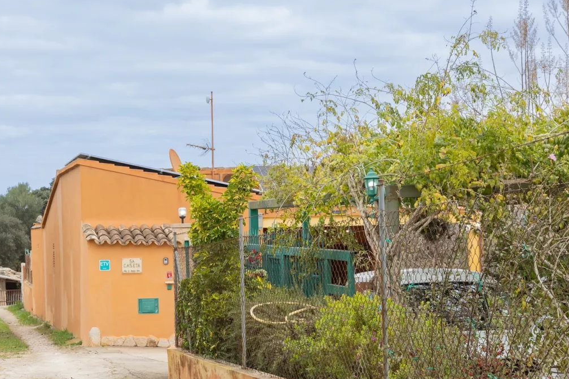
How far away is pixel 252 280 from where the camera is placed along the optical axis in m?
9.34

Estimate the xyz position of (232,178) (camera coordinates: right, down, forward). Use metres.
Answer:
(-0.75, -0.16, 11.43)

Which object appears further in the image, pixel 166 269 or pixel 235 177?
pixel 166 269

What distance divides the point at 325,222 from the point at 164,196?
13.0 meters

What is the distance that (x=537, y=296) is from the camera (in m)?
4.84

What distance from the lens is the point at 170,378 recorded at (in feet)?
39.6

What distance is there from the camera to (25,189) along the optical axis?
77702 millimetres

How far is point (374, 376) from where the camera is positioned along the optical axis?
6.76 meters

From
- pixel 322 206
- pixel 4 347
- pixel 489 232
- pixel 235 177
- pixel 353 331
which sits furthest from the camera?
pixel 4 347

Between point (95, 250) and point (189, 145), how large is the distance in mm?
11209

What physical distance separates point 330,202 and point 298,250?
5.08 feet

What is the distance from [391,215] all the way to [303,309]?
2.10 meters

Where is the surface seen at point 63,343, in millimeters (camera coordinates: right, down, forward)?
(-6079, 4245, 21289)

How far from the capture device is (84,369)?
50.9ft

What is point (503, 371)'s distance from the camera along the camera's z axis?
16.7 ft

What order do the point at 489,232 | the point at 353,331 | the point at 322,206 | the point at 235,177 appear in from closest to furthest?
1. the point at 489,232
2. the point at 353,331
3. the point at 322,206
4. the point at 235,177

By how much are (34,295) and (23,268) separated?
1033cm

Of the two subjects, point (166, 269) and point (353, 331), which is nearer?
point (353, 331)

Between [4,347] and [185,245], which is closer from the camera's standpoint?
[185,245]

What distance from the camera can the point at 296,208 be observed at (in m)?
10.6

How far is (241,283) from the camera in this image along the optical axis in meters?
9.04

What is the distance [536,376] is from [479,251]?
871mm

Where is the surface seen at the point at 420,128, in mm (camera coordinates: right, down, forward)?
(1777, -791, 10668)
